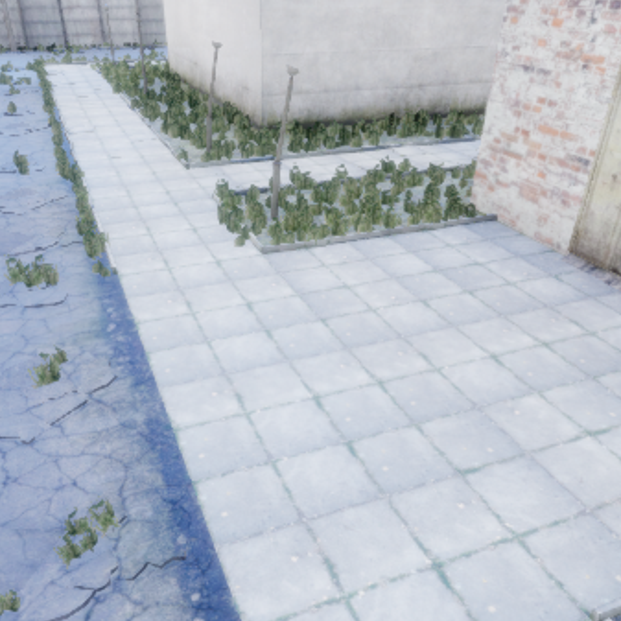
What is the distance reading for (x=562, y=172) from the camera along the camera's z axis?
12.7 metres

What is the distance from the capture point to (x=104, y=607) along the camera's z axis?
520cm

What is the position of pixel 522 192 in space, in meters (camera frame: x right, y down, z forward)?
(4.75, -2.59, 13.85)

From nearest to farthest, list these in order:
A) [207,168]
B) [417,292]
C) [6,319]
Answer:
[6,319]
[417,292]
[207,168]

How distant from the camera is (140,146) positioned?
67.4ft

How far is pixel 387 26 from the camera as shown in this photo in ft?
75.0

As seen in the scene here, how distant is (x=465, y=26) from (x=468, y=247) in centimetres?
1474

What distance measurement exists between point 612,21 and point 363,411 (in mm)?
8622

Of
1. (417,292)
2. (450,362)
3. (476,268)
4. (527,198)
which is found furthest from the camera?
(527,198)

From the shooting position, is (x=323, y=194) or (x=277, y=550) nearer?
(x=277, y=550)

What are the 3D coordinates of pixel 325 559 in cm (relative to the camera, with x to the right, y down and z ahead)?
(14, 254, 579)

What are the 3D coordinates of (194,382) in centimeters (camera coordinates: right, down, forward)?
(-170, 107, 842)

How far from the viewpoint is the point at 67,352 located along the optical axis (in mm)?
8998

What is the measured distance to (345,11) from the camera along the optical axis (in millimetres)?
21998

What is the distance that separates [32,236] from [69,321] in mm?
4301

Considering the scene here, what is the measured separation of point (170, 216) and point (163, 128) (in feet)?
29.8

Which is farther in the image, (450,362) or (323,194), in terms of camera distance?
(323,194)

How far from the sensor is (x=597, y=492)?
6.76 meters

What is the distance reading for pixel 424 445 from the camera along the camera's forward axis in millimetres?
7389

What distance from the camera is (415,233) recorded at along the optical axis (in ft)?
45.5

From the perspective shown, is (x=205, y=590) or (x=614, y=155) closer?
(x=205, y=590)

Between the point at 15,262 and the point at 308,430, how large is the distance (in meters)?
7.85

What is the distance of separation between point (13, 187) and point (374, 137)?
11.6 m
